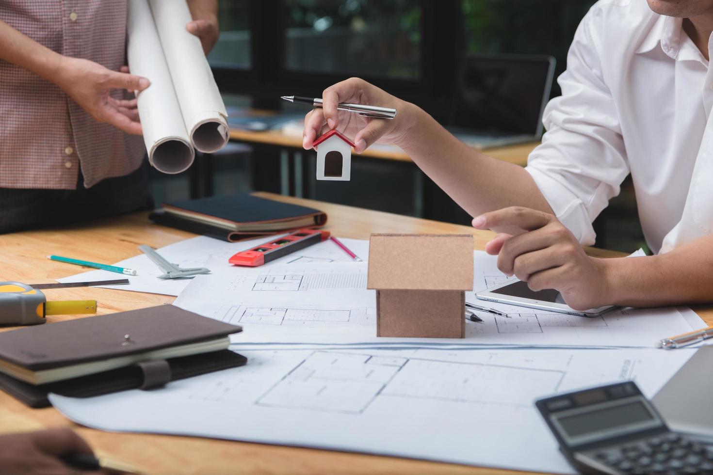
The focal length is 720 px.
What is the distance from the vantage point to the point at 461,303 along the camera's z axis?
0.90 metres

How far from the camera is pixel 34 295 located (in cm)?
95

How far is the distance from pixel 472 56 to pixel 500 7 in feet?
2.60

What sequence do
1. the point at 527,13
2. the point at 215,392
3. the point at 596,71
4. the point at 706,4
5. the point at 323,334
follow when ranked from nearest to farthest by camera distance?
the point at 215,392 → the point at 323,334 → the point at 706,4 → the point at 596,71 → the point at 527,13

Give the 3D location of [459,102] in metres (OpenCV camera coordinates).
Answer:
(0.44, -0.58, 3.09)

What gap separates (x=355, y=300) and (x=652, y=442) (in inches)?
20.0

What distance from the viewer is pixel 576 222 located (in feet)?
4.39

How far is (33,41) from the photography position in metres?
1.29

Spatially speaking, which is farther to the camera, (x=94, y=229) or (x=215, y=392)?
(x=94, y=229)

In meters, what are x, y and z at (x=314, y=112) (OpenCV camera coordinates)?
(-0.07, -0.19, 1.12)

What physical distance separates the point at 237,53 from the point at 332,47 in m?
0.79

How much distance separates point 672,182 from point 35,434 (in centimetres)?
114

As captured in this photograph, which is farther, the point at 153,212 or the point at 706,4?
the point at 153,212

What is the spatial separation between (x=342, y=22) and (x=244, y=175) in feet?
4.67

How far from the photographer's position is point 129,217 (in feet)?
5.21

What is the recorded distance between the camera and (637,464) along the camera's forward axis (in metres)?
0.60

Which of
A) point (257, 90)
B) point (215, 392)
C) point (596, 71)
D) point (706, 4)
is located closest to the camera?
point (215, 392)

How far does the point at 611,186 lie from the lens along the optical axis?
1.37m

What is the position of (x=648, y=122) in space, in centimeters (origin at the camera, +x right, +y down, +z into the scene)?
(54, -21, 133)

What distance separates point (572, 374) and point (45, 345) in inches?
22.6

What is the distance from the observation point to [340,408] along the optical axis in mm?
722

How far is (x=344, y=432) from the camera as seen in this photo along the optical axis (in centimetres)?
68

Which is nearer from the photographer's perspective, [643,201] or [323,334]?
[323,334]
